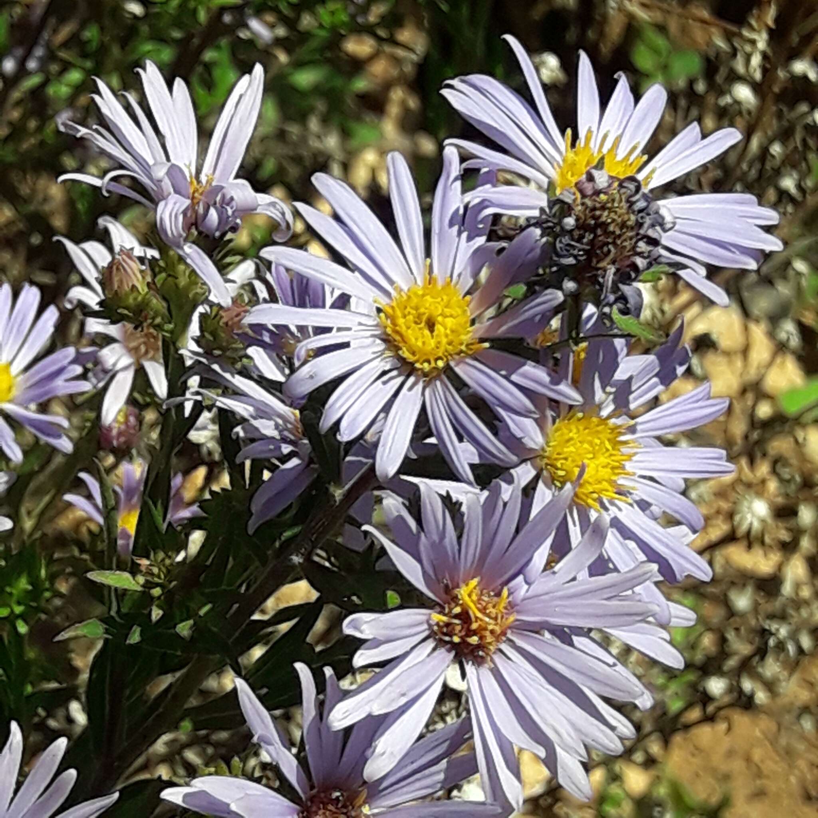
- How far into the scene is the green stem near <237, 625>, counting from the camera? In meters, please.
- I'd say 0.170 meters.
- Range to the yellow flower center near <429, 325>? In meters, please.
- Somewhere near 0.162 meters.
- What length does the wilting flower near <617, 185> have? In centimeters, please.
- It's about 3.6 centimeters long.
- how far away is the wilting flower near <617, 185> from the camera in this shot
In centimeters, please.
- Somewhere near 15.6 centimeters.
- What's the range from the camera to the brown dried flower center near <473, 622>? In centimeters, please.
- It's about 15.9 centimeters away.
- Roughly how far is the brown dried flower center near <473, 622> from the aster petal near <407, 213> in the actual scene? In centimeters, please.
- I'd say 4.1 centimeters.
